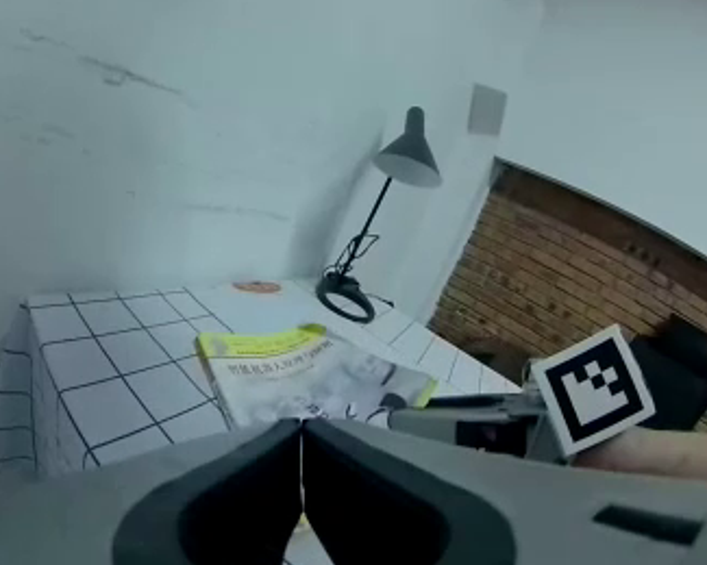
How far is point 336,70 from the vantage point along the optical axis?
1.903 ft

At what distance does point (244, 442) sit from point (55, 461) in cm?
37.8

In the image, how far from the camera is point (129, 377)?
11.16 inches

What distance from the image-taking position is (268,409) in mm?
332

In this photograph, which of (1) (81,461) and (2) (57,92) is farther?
(2) (57,92)

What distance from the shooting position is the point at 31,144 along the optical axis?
234 mm

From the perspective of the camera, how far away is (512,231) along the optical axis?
160.8 cm

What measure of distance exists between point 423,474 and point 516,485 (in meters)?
0.021

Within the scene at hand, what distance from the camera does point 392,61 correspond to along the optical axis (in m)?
0.725

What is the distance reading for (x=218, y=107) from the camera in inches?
16.42

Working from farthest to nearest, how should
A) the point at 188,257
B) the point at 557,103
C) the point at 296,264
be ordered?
the point at 557,103 → the point at 296,264 → the point at 188,257

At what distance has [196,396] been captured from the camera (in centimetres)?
31.4

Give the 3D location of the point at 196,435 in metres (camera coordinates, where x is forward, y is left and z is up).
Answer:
(0.270, 0.141, -0.146)

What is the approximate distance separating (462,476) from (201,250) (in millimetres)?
544

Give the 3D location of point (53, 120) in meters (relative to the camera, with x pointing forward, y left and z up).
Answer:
(0.242, 0.321, 0.177)

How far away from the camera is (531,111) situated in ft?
4.431

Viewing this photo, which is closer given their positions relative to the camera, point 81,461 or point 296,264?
point 81,461

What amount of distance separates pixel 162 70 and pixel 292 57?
0.787 ft

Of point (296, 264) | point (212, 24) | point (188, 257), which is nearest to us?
point (212, 24)

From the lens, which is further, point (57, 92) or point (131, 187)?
point (131, 187)

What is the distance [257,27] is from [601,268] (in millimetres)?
1700

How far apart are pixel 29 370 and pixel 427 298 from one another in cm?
158.0

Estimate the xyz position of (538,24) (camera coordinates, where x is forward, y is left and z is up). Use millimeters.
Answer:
(1270, -950, 1214)
